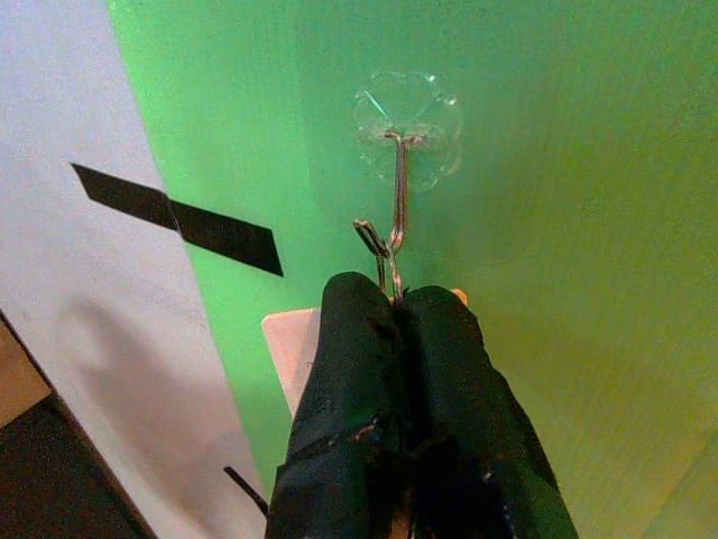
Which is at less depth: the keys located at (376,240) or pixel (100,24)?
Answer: keys located at (376,240)
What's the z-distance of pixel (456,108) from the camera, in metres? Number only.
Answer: 0.088
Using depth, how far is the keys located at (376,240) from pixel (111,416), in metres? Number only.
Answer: 0.383
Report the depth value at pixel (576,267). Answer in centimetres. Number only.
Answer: 9.2
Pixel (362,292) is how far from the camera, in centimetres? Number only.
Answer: 8.4
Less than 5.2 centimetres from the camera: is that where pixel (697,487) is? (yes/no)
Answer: No.
